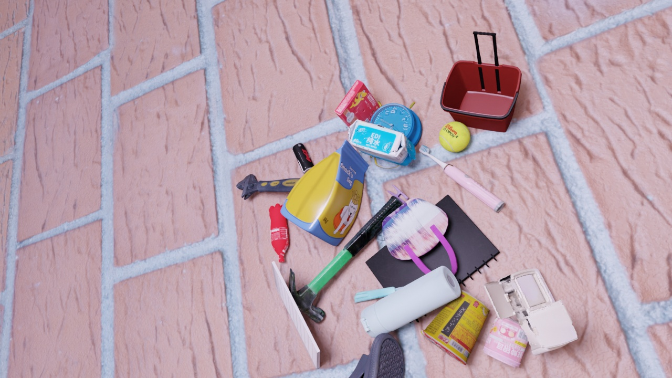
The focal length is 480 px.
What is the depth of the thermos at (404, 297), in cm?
93.9
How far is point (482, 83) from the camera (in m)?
0.91
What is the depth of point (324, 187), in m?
1.01
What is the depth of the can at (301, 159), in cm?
118.8
